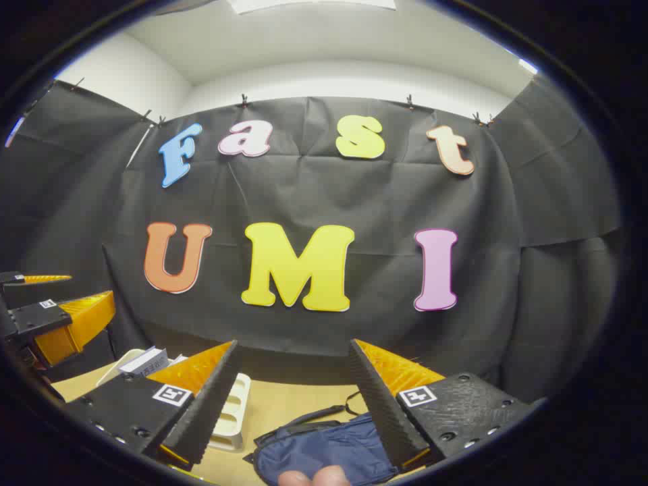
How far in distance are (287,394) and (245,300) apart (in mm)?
413

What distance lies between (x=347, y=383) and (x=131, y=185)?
120.4 cm

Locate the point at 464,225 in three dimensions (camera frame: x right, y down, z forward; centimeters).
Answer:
(51.6, -8.7, 69.5)

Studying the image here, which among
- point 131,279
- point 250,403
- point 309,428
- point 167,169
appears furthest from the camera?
point 167,169

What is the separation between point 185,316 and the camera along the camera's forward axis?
628 millimetres

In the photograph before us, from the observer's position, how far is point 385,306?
0.652m

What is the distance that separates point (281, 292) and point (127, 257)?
591 mm

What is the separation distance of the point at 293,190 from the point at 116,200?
0.723m

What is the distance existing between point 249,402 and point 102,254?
800 mm

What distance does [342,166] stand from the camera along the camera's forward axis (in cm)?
74.1

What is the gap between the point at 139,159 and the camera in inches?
25.60

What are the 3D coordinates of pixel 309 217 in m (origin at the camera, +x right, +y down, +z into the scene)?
(-0.044, -0.096, 0.709)

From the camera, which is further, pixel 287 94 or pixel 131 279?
pixel 287 94

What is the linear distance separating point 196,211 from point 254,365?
25.99 inches

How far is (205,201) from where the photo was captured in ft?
2.367

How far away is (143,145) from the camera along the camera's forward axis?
676mm

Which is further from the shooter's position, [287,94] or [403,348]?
[287,94]

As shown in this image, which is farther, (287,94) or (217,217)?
(287,94)

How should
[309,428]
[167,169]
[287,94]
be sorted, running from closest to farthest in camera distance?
[309,428] → [167,169] → [287,94]

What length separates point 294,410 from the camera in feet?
1.632

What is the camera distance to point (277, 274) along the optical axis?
0.677 m

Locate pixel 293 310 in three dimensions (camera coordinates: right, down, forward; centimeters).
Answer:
(-9.2, 23.5, 66.0)

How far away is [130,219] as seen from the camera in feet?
1.964
